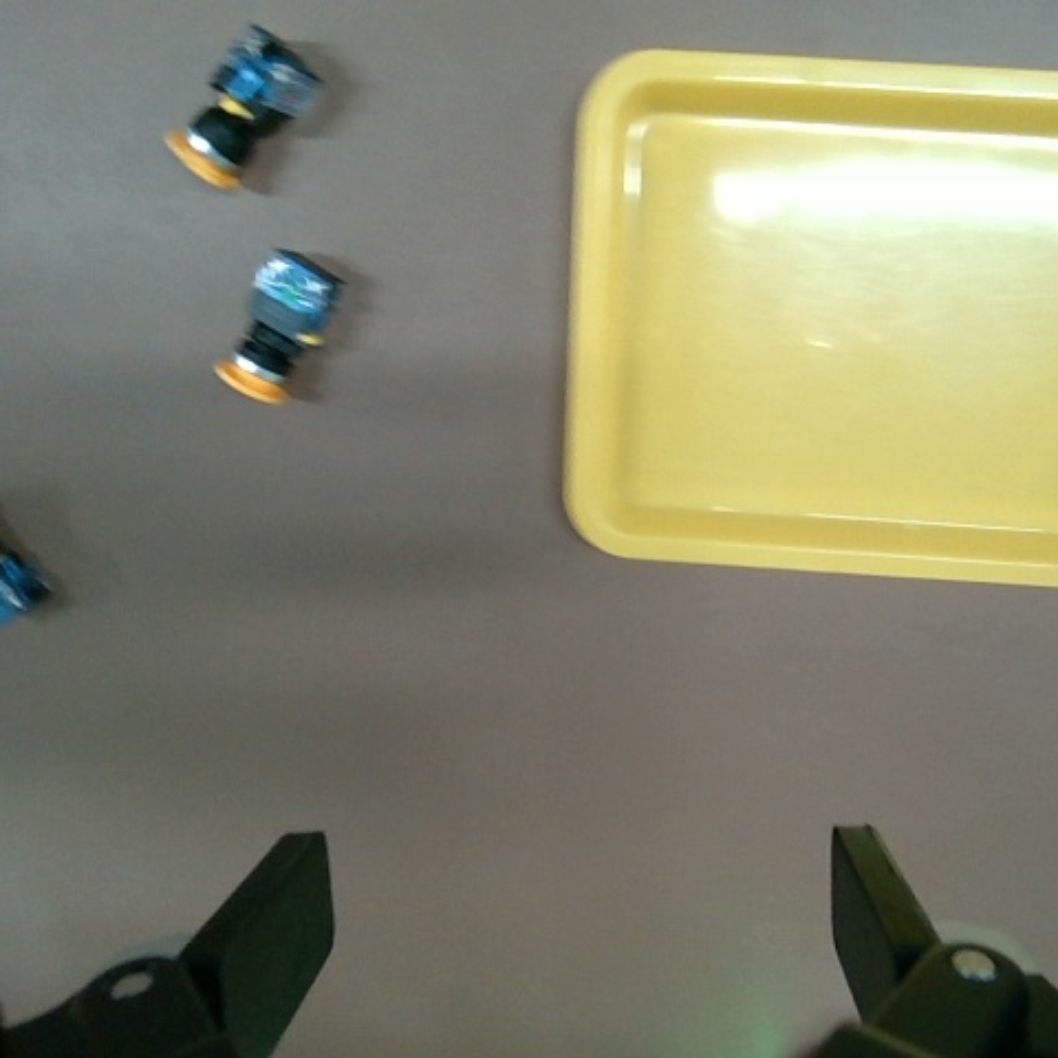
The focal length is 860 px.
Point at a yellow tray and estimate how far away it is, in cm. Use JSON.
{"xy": [893, 307], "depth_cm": 47.1}
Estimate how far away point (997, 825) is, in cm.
56.2
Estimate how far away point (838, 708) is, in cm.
54.2
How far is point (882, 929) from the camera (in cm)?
11.5
